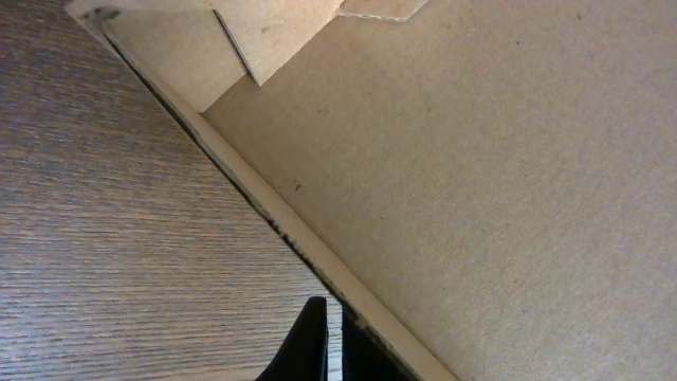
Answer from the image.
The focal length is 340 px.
- Along the gripper's pointing direction, how far is the fingertip plane from the box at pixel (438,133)?
- 3.2in
- From the gripper's perspective, how far above or below its aim is the box?
- Up 1.0in
- Sideways, where's the box compared to the fingertips?
- Right 1.8in
